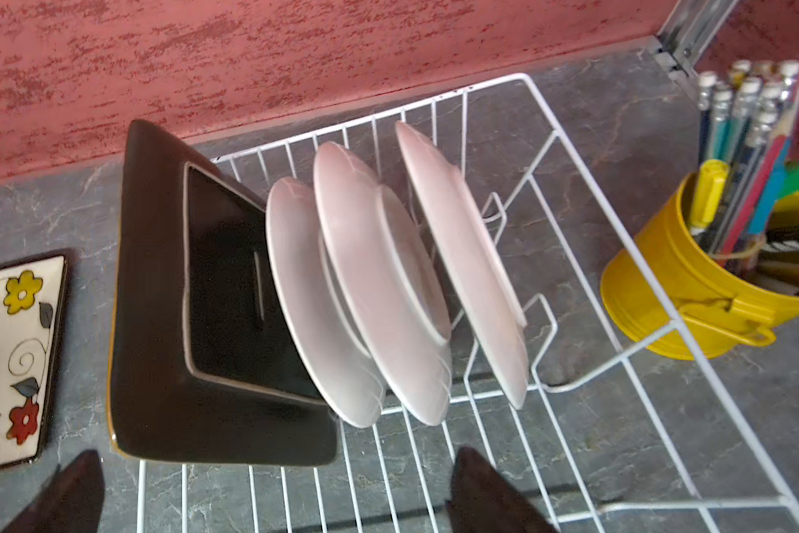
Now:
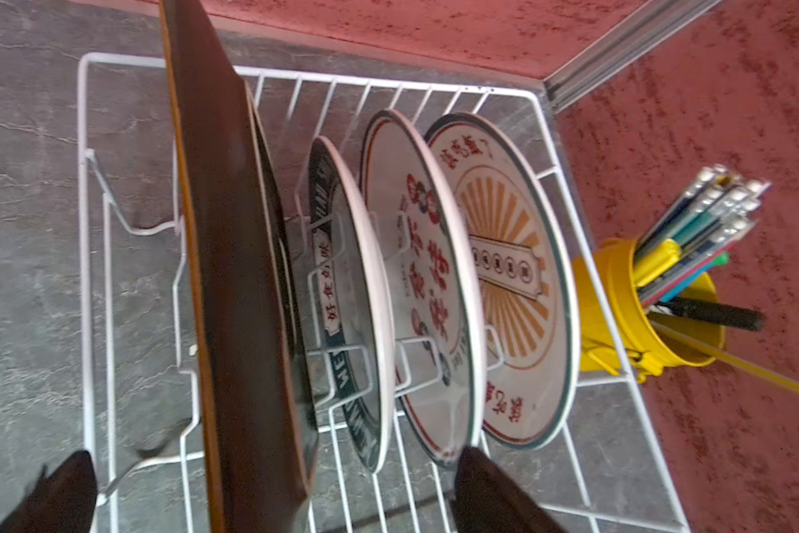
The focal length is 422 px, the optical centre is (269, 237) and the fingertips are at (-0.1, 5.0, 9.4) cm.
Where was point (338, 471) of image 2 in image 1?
[393, 460]
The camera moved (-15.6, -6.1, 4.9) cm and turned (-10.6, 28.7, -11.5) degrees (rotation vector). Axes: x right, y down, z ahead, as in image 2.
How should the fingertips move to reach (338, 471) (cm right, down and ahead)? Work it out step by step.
In image 1: (393, 460)
Lens distortion: small
With the camera's turn undone = (393, 460) rotated by (10.6, -28.7, 11.5) degrees = (140, 366)
Parallax in x = 140 - 338 = -198 px
Pixels from centre = 140 - 269 = -129 px
Depth = (focal length × move right - pixels from centre × move ahead) / parallax = (422 × (-15.6) - (-129) × 4.9) / (-198) = (-6583.2 - (-632.1)) / (-198) = -5951.1 / (-198) = 30.1 cm
Right of the camera ≈ 5.0 cm
Down from the camera ≈ 15.7 cm
Offset = (right, down, depth) - fingertips = (5.0, 15.7, 30.1) - (-0.1, 5.0, 9.4) = (5.1, 10.7, 20.7) cm
Between the fingers? no
